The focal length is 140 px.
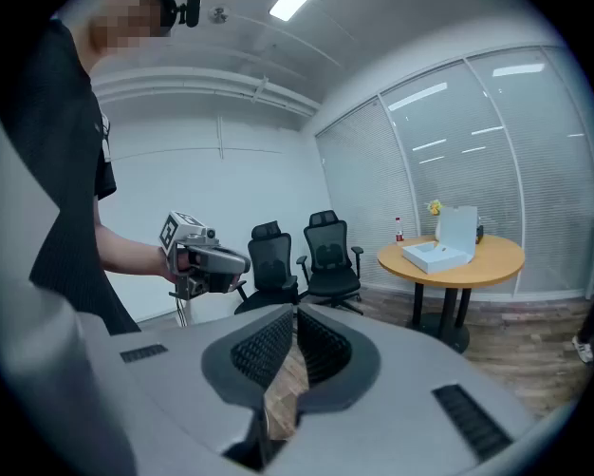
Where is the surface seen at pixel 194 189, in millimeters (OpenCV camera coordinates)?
(-1086, -510, 1288)

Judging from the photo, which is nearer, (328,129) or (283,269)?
(283,269)

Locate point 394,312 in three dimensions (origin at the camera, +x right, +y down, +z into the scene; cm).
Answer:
(100.5, 77.3, 122.9)

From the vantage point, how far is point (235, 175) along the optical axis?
1.543 meters

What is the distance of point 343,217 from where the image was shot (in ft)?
6.516

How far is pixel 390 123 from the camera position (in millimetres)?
1147

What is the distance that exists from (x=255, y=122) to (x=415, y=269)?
2478 mm

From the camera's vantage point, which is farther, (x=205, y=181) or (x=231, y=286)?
(x=205, y=181)

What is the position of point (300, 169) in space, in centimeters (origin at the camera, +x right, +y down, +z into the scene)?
(5.2, -105.4, 207.3)

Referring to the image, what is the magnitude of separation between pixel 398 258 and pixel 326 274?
2.933 ft

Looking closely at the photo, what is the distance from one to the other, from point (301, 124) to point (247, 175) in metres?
1.455

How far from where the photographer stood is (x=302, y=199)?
2.044 m

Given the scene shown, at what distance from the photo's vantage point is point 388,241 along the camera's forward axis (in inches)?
60.67

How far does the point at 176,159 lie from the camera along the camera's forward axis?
1.158 metres

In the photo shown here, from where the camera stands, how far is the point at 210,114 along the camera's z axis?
1.343 m

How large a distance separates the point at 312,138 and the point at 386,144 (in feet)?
3.892

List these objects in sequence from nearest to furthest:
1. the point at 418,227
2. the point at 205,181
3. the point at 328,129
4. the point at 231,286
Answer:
the point at 231,286 → the point at 418,227 → the point at 205,181 → the point at 328,129

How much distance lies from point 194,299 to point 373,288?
7.043 ft

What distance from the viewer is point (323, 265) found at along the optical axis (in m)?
1.674

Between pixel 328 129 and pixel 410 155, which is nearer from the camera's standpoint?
pixel 410 155

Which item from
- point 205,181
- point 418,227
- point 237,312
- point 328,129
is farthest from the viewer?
point 328,129

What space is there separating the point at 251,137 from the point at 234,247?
1.496 meters

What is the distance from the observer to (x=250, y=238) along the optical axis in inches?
63.56
